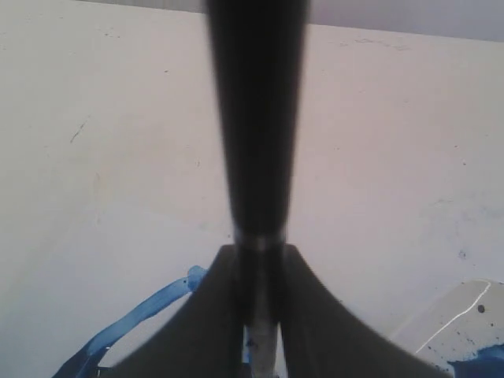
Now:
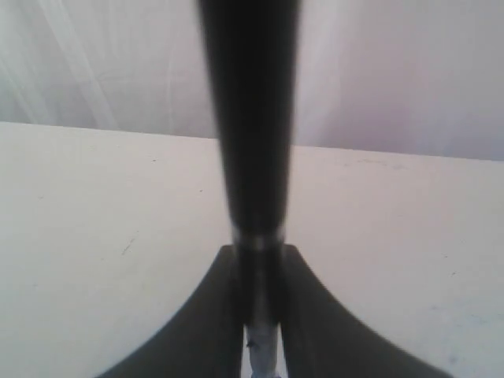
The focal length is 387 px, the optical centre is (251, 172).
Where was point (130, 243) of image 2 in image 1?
[80, 130]
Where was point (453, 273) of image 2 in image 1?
[464, 164]
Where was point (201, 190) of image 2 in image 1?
[166, 71]
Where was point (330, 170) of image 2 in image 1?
[323, 50]
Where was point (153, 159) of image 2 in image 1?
[106, 33]
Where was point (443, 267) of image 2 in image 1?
[452, 158]
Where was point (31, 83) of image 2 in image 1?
out of view
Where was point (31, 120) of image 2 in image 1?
out of view
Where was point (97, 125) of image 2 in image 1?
out of view
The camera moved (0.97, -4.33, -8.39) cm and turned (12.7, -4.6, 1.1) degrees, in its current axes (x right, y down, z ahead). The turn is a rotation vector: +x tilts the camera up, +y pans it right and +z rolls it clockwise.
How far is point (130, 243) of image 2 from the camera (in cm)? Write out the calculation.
Same point in image 1: (80, 130)
Lens distortion: small
With the camera's turn undone = (80, 130) rotated by (-12.7, 4.6, -1.1) degrees = (116, 219)
Shift in y = 219 − 243 = -24 px
Pixels from centre = 219 − 172 = 47 px
Depth = (focal length × move down − pixels from centre × move ahead) / shift = (387 × (-4.33) − 47 × (-8.39)) / (-24) = (-1675.71 − (-394.33)) / (-24) = -1281.38 / (-24) = 53.4 cm
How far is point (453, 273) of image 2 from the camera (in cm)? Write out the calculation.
Same point in image 1: (464, 164)
Lens distortion: small
With the camera's turn undone = (464, 164) rotated by (-12.7, 4.6, -1.1) degrees = (512, 248)
Shift in x = 512 − 453 = 59 px
Pixels from centre = 512 − 251 = 261 px
Depth = (focal length × move right − pixels from centre × move ahead) / shift = (387 × 0.97 − 261 × (-8.39)) / 59 = (375.39 − (-2189.79)) / 59 = 2565.18 / 59 = 43.5 cm
